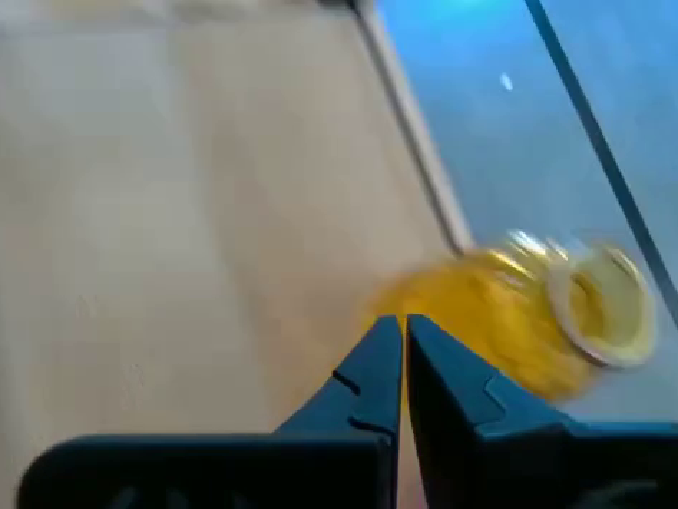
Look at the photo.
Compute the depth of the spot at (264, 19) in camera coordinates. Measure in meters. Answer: Close to 0.243 meters.
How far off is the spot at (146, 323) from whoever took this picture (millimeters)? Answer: Somewhere near 190 millimeters.
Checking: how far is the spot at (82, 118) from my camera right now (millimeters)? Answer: It's roughly 203 millimeters from the lens.
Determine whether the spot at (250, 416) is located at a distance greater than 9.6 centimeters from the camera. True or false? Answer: true
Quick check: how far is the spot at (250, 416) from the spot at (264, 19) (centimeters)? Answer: approx 19.5 centimeters
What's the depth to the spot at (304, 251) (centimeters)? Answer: Roughly 21.7 centimeters.
